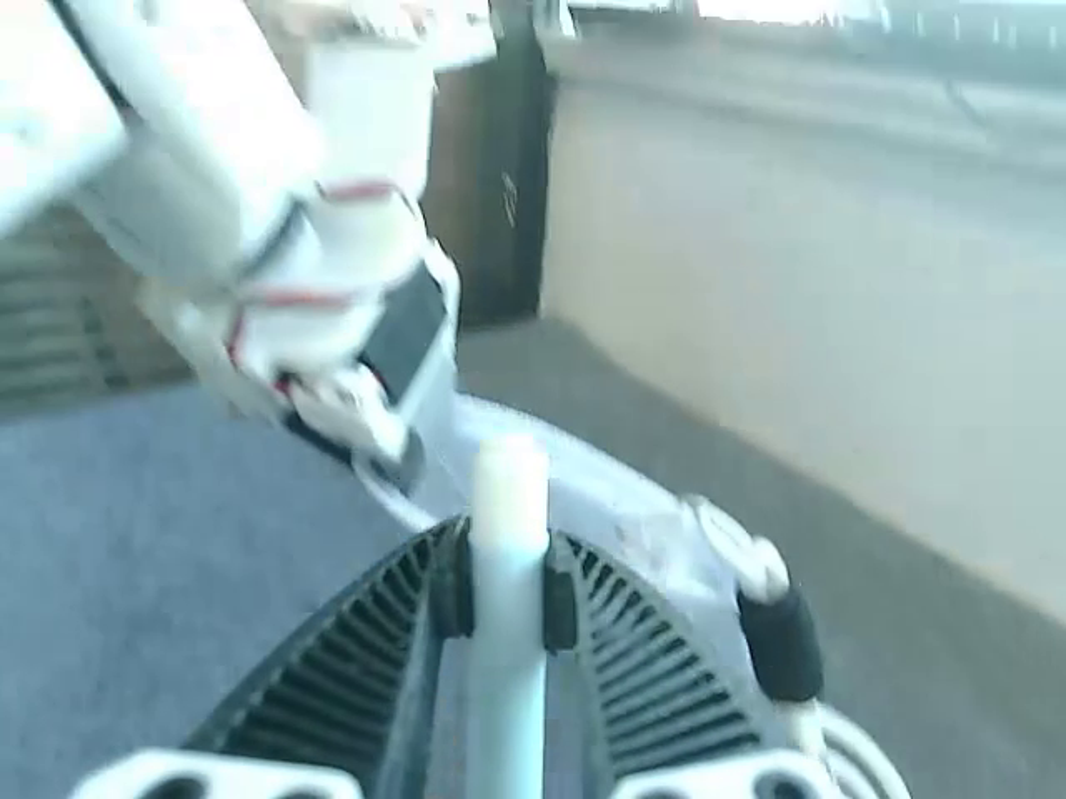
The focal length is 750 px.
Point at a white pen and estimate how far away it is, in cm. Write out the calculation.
Position in the image: (510, 475)
Edges: (476, 616), (542, 617)
Size in pixels = √((542 − 476)² + (617 − 616)²) = 66 px
True size ≈ 1.1 cm
Distance from the camera = focal length × true size ÷ size in pixels = 750 × 1.1 ÷ 66 = 12.5 cm
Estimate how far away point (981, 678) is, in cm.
40.5
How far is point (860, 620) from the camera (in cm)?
43.7
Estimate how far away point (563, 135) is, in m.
0.711
